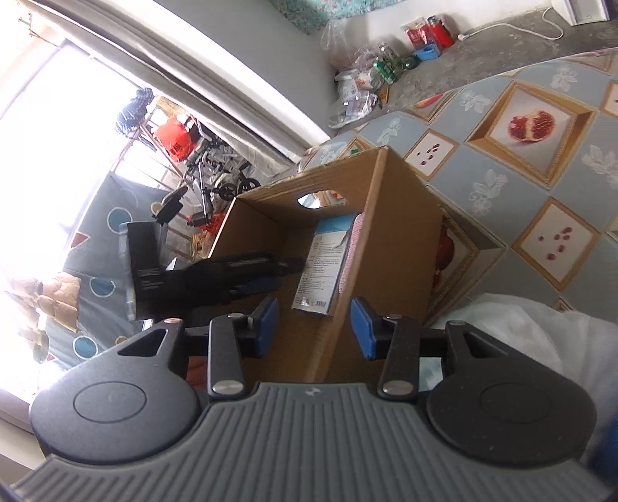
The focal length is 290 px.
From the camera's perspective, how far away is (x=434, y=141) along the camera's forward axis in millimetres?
380

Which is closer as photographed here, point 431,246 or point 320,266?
point 431,246

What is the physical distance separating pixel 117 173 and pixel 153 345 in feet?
9.66

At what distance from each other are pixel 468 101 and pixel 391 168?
9.79 inches

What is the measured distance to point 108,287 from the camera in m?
1.99

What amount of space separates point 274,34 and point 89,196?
2.14 m

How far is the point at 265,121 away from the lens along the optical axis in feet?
5.79

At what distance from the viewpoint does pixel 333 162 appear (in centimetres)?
31.0

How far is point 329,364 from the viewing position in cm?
17.6

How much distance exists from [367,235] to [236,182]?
7.385 feet

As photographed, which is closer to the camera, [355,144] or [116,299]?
[355,144]

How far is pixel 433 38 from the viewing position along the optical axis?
1.26 meters

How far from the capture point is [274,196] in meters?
0.43

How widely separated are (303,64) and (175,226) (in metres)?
1.84

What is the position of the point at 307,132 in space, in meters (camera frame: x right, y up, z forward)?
(-0.056, 0.718, 1.792)

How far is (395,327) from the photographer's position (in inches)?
3.58

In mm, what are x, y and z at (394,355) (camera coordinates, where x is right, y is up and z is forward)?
(21, -30, 71)

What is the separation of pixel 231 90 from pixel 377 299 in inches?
71.39

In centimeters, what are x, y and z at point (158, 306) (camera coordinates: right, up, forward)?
(-14.8, -5.9, 24.1)

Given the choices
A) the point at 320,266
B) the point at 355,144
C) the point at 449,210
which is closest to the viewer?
the point at 449,210

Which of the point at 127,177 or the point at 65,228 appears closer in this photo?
the point at 65,228

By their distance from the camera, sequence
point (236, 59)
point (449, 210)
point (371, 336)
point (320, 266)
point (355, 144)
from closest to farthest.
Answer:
1. point (371, 336)
2. point (449, 210)
3. point (320, 266)
4. point (355, 144)
5. point (236, 59)

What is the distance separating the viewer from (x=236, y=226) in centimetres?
47.4
